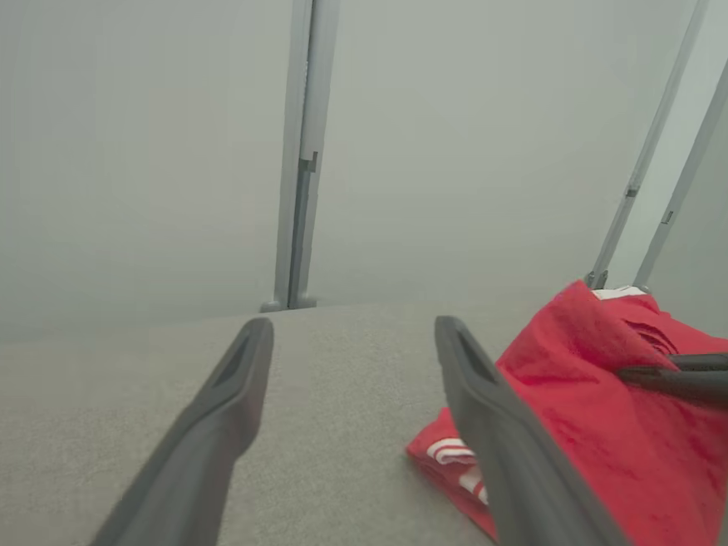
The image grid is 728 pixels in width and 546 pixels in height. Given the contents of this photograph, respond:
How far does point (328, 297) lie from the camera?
798 mm

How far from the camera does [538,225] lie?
40.89 inches

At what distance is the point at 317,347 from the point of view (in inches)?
13.89

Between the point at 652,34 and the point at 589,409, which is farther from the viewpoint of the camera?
the point at 652,34

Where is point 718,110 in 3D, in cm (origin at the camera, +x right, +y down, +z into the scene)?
(90.5, -41.5, 102.8)

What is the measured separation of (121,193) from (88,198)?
0.129 feet

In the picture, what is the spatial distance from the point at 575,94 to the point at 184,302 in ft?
3.04

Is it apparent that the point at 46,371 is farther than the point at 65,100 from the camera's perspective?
No

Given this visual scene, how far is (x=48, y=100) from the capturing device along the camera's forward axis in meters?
0.47

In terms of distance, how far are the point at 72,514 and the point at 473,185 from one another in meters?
0.85

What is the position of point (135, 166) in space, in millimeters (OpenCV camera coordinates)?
(-302, -140, 539)

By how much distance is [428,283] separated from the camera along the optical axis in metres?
0.93

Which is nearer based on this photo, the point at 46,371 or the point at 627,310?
the point at 46,371

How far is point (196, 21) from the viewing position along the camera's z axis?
52.2 cm

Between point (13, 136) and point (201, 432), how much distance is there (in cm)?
57.3

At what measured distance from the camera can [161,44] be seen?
0.51 meters

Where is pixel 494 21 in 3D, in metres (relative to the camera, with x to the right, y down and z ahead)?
(0.237, -0.454, 0.751)

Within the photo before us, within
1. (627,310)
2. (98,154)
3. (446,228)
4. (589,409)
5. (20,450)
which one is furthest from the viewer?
(446,228)

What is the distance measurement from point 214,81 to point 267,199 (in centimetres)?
17.8

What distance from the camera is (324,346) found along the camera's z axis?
35.7 cm

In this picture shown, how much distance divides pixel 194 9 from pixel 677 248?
4.175ft

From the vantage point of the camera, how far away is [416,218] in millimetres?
837

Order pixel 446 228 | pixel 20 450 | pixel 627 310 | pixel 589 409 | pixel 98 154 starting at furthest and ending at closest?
pixel 446 228, pixel 98 154, pixel 627 310, pixel 589 409, pixel 20 450
